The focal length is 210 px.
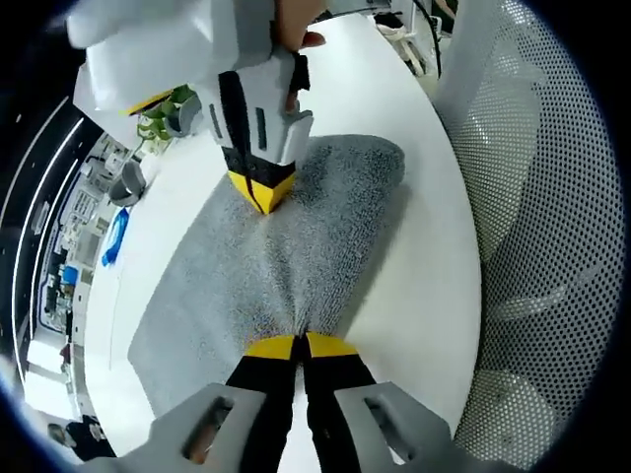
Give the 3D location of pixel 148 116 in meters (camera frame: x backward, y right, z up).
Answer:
(-0.391, -0.460, 0.357)

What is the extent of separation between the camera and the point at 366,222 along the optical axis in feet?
0.437

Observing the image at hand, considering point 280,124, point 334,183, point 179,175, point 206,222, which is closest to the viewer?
point 280,124

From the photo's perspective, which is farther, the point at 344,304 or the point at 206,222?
the point at 206,222

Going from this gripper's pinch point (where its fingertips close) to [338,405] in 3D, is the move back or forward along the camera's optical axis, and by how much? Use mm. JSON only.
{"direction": "back", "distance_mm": 74}

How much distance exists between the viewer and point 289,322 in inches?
5.01

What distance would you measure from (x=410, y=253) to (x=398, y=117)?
14.5 cm

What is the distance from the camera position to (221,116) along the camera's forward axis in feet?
0.354

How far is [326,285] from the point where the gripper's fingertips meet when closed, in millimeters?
27

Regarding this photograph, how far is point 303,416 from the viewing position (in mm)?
100

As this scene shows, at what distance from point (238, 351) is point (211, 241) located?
10.6 cm

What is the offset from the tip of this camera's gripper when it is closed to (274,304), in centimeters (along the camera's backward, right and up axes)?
(-1.2, -2.0, 0.7)

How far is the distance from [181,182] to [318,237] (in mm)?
312

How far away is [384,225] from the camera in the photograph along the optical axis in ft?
0.434

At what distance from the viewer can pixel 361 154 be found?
0.148 m

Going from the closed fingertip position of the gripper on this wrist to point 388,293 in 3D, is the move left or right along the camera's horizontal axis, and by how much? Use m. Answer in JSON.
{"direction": "right", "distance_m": 0.052}

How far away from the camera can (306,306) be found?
0.128 m

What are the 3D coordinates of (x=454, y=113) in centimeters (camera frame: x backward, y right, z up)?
(-13.8, 14.5, 12.4)

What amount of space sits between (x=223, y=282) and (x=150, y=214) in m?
0.331

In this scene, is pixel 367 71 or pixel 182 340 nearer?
pixel 182 340

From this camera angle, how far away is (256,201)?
162mm

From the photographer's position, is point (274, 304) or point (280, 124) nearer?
point (280, 124)

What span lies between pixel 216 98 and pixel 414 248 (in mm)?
157

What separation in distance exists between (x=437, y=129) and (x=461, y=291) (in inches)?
5.75

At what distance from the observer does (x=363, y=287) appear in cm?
12.4

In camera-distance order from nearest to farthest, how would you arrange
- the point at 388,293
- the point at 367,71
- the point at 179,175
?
the point at 388,293
the point at 367,71
the point at 179,175

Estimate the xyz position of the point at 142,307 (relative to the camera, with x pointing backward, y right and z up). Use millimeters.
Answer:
(-230, -249, -103)
